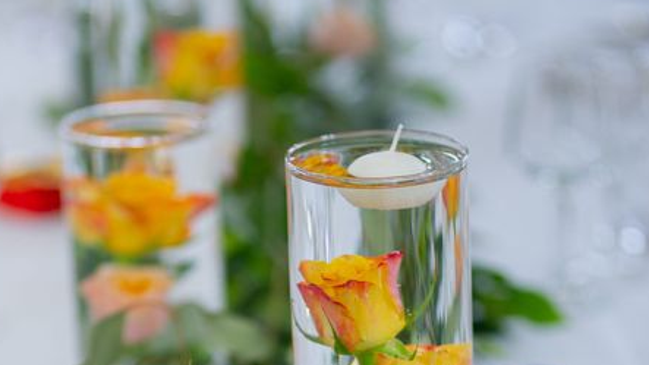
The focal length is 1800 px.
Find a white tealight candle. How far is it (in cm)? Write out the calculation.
Location: (390, 170)
Edges: (340, 189), (441, 182)
Size in the image = √((441 - 340)² + (189 - 182)²) = 101 px
Physical size ≈ 5.4 cm
Depth = focal length · physical size / size in the image = 1800 · 5.4 / 101 = 96.2 cm
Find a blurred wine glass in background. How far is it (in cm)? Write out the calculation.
Location: (558, 148)
Edges: (550, 57), (573, 301)
Size in the image = √((573 - 550)² + (301 - 57)²) = 245 px
Physical size ≈ 19.1 cm
Depth = focal length · physical size / size in the image = 1800 · 19.1 / 245 = 140.3 cm
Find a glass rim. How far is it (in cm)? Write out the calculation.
Location: (375, 181)
Edges: (284, 160), (469, 154)
Size in the image = √((469 - 284)² + (160 - 154)²) = 185 px
Physical size ≈ 10.3 cm
Depth = focal length · physical size / size in the image = 1800 · 10.3 / 185 = 100.2 cm
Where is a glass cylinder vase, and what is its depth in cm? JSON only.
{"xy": [384, 295], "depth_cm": 94.2}
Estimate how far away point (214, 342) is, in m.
1.174
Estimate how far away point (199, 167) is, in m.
1.195
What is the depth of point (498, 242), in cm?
148.1
